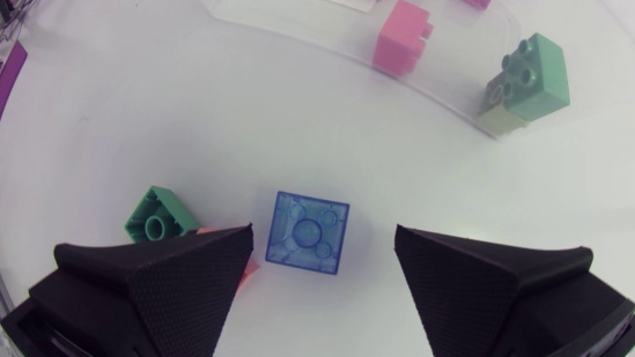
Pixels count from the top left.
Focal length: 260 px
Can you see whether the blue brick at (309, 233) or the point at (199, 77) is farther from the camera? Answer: My answer is the point at (199, 77).
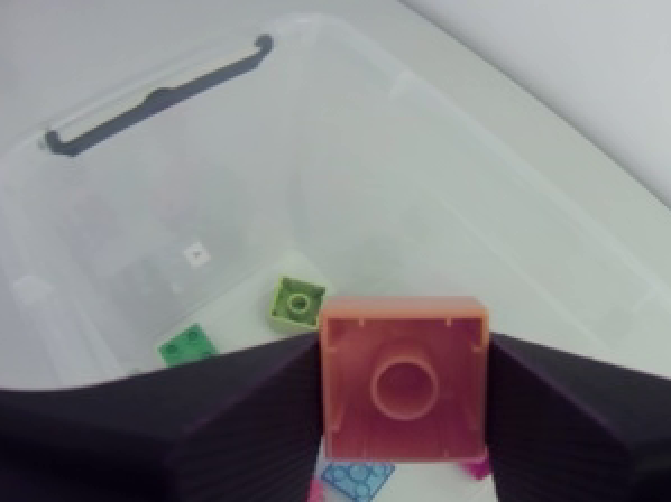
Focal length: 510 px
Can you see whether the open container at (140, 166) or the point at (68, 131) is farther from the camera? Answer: My answer is the open container at (140, 166).
